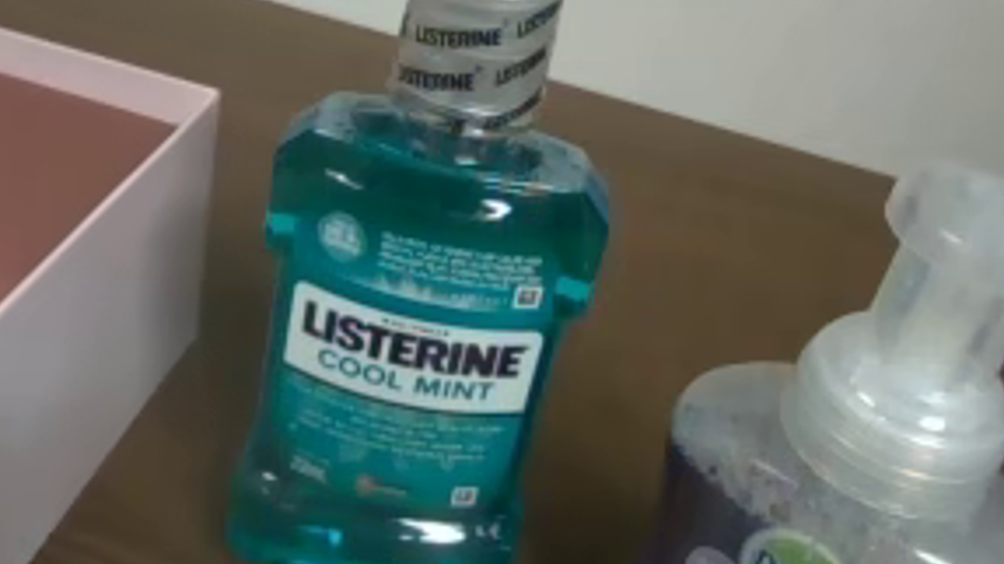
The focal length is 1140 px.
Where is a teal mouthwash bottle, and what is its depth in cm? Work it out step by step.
Position in the image: (439, 204)
Opposite edges: (266, 233), (582, 307)
Apparent span = √((582 - 266)² + (307 - 233)²) = 325 px
Physical span ≈ 7.3 cm
Distance = focal length · physical span / apparent span = 1140 · 7.3 / 325 = 25.6 cm
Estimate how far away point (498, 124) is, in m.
0.24
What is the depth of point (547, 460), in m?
0.37
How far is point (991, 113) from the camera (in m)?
0.59
